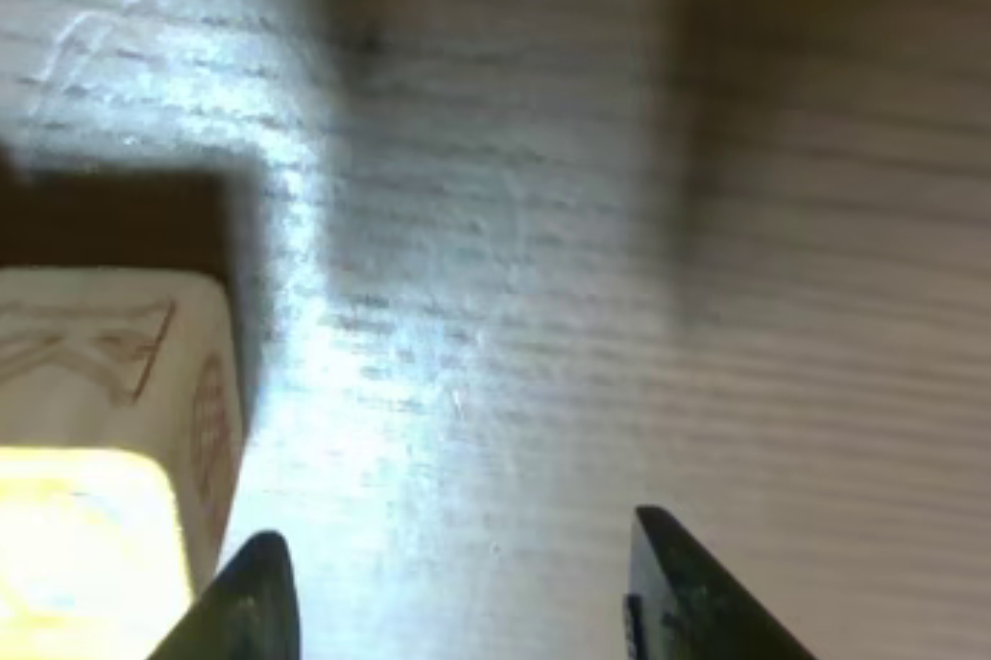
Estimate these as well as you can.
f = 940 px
Q1. Check the distance from my fingertips to the yellow block at pixel x=24, y=549. Answer in m. Leave out the unit.
A1. 0.040

